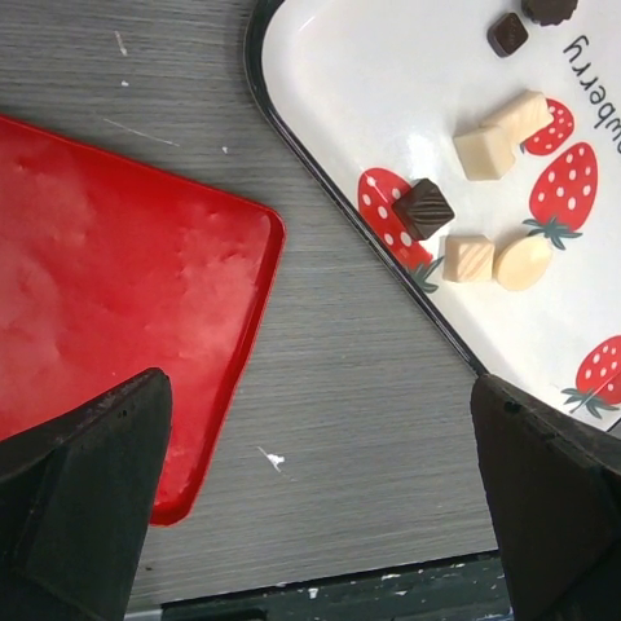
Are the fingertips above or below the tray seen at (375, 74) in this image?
Below
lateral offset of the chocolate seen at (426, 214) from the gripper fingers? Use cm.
Right: 5.7 cm
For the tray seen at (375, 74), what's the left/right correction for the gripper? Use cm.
Right: 2.8 cm
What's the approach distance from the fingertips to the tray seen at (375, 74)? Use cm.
20.3 cm
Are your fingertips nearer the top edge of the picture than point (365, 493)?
Yes
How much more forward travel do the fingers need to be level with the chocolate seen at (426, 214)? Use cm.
15.8 cm
